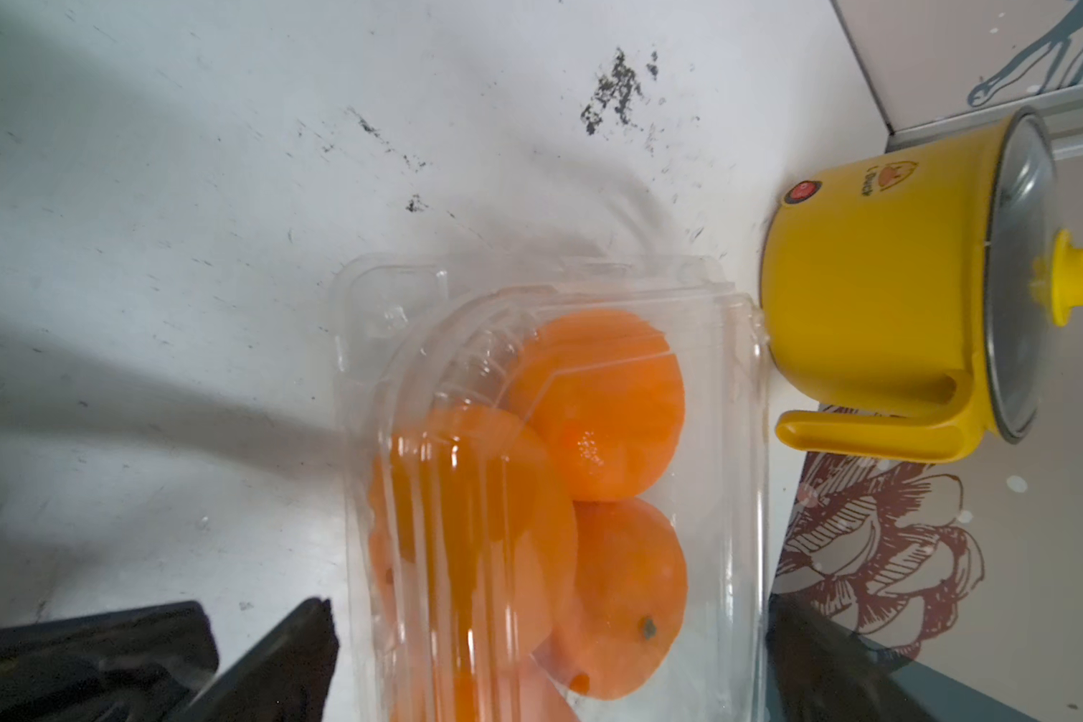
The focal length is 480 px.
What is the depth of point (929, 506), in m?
0.363
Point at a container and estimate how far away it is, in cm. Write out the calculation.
Pixel: (928, 274)
Opposite edges: (893, 153), (981, 437)
Apparent size = √((981 - 893)² + (437 - 153)²) = 297 px
Physical size ≈ 15.5 cm
Distance = focal length × physical size / apparent size = 480 × 15.5 / 297 = 25.1 cm
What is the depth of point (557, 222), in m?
0.224
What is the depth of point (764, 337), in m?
0.327
